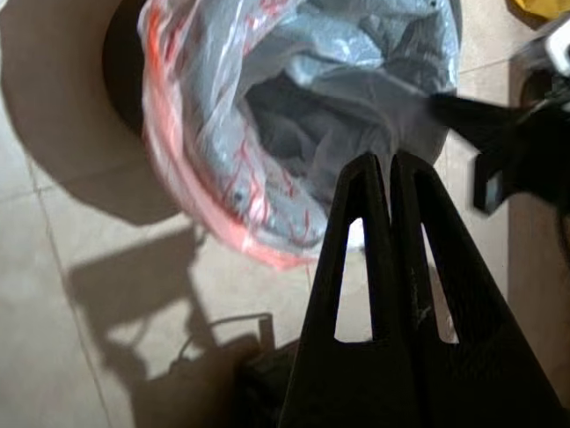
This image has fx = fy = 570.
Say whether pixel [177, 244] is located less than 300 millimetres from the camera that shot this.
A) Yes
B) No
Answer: B) No
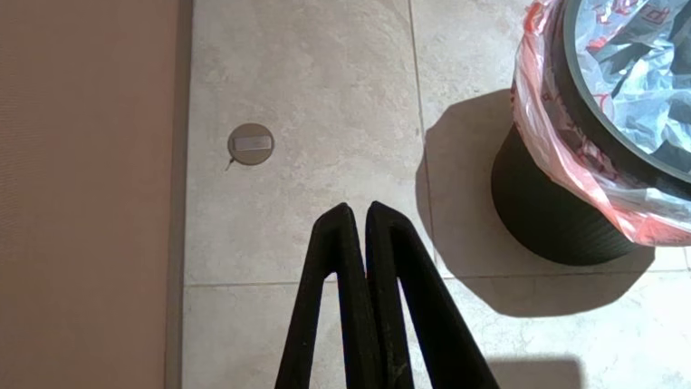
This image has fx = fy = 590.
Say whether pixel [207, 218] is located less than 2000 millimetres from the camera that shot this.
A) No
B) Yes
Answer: B) Yes
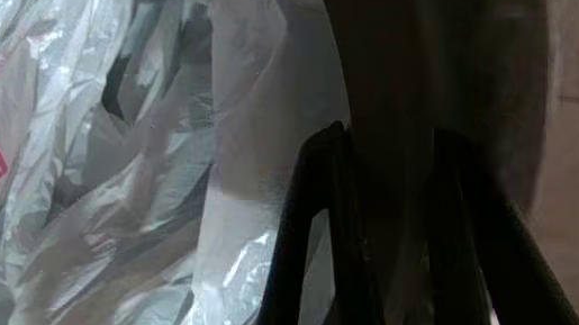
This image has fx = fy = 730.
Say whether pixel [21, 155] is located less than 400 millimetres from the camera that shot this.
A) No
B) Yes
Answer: B) Yes
